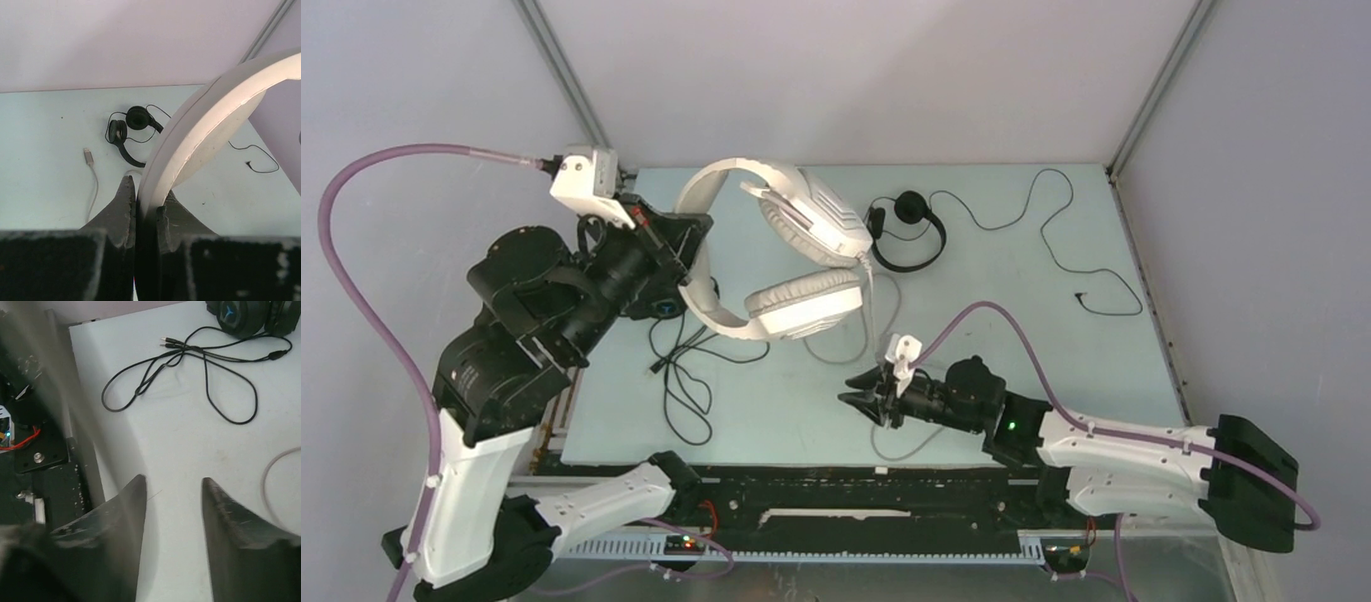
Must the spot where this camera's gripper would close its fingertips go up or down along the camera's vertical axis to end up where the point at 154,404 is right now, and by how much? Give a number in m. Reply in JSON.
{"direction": "up", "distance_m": 0.093}

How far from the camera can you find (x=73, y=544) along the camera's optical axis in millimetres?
65

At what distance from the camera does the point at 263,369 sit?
44.8 centimetres

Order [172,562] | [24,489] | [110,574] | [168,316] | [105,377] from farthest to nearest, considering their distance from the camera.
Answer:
[168,316] → [105,377] → [24,489] → [172,562] → [110,574]

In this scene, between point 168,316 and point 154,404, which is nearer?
point 154,404

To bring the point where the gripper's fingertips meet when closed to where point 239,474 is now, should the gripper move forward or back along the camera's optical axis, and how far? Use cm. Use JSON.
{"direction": "forward", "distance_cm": 19.9}

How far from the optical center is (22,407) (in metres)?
0.38

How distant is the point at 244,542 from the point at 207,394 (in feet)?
1.22

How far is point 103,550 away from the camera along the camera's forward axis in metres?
0.07

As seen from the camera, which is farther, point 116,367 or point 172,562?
point 116,367

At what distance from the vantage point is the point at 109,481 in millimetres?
366

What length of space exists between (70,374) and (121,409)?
0.435 feet

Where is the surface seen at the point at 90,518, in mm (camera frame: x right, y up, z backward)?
(-20, -23, -93)

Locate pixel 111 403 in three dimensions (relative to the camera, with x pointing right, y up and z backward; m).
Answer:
(-0.061, 0.077, -0.442)

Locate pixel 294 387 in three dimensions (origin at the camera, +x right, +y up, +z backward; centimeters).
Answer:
(23.4, 10.4, -41.9)

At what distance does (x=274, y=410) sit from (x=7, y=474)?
15.57 inches

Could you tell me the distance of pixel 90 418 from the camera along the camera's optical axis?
430mm

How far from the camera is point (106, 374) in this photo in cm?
48.0

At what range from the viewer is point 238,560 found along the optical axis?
6.0 cm

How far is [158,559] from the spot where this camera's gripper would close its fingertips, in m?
0.19

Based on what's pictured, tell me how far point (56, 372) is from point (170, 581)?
394 mm

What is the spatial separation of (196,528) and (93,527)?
0.830ft

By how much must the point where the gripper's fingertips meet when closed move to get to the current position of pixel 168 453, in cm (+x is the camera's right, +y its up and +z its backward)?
(1.3, 1.5, -22.9)

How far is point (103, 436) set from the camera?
408 mm

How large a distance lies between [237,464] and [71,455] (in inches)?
9.12

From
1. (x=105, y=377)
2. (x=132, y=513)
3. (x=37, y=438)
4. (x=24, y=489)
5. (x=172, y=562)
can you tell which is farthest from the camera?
(x=105, y=377)

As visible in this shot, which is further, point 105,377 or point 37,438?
point 105,377
